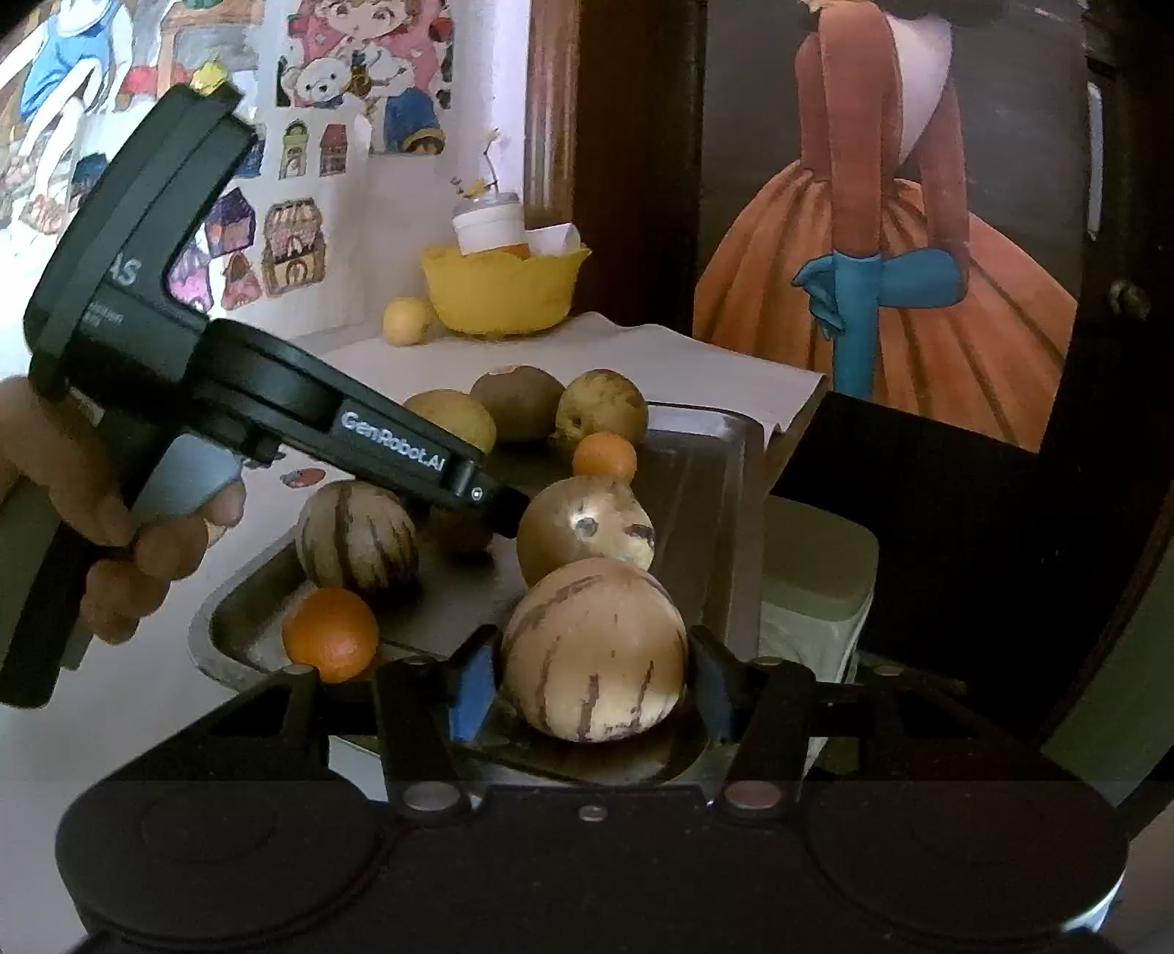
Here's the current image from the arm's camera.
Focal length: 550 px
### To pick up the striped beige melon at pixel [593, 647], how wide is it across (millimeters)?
Roughly 44 mm

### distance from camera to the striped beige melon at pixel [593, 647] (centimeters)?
Roughly 11.9 cm

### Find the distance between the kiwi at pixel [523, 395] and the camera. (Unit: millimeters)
Roughly 319 mm

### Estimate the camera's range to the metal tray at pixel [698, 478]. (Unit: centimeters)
Roughly 30.6 cm

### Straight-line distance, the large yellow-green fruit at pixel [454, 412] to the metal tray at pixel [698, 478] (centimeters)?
Roughly 13.9 cm

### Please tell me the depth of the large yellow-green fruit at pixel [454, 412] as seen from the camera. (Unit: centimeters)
Roughly 27.0 cm

